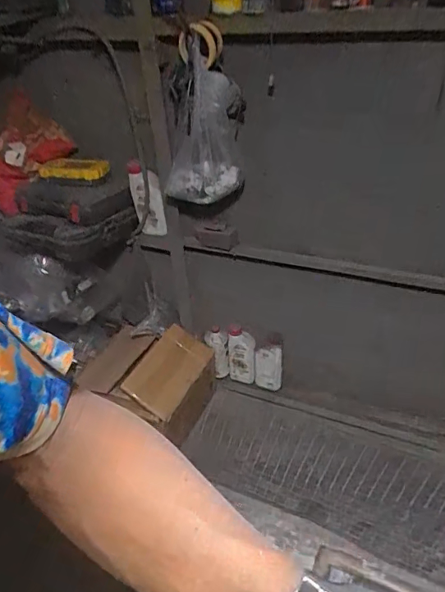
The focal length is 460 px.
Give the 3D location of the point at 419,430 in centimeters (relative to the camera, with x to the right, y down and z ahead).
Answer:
(63.8, 43.5, 150.8)

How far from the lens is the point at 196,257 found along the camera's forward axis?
153.8 centimetres

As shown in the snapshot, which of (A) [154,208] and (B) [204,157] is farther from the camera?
(A) [154,208]

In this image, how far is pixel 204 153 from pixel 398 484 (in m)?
1.132

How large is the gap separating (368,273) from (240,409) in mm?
726

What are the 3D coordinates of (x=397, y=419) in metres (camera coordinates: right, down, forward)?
(0.582, 0.411, 1.545)

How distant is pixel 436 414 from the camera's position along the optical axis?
1.489 m

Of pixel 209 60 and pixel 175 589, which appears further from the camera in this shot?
pixel 209 60

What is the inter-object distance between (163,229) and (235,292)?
1.052ft

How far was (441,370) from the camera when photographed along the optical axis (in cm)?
143.0

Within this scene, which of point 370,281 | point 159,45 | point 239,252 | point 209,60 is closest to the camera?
point 209,60

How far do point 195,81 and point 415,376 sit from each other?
3.575ft

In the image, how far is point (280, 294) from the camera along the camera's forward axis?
1.507m

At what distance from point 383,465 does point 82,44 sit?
152.2 cm

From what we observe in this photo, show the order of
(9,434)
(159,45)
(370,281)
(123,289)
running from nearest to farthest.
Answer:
(9,434) < (159,45) < (370,281) < (123,289)

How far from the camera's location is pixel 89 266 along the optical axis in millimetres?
1621

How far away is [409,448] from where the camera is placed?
1.484 meters

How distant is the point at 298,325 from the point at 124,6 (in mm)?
1059

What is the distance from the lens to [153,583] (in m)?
0.278

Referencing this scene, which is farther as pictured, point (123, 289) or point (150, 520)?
point (123, 289)

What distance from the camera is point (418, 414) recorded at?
1.518 m

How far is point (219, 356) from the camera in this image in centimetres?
168.6

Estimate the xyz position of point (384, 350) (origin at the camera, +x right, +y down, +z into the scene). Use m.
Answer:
(0.517, 0.174, 1.483)
